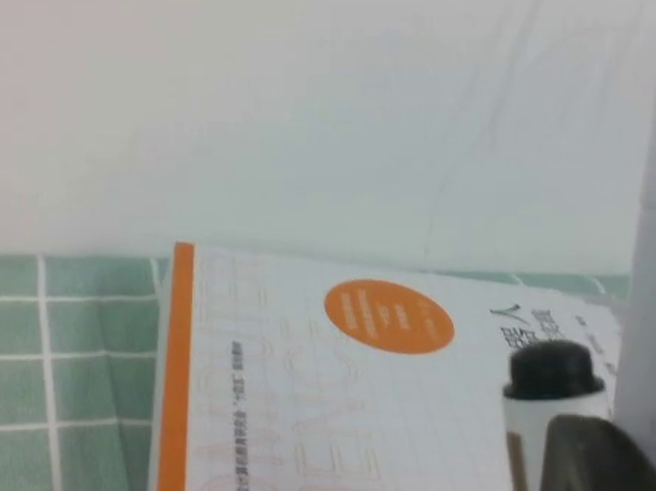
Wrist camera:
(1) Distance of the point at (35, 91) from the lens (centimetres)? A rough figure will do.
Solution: around 37 cm
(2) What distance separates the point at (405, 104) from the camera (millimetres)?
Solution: around 413 mm
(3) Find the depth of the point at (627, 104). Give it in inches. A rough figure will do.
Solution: around 18 in
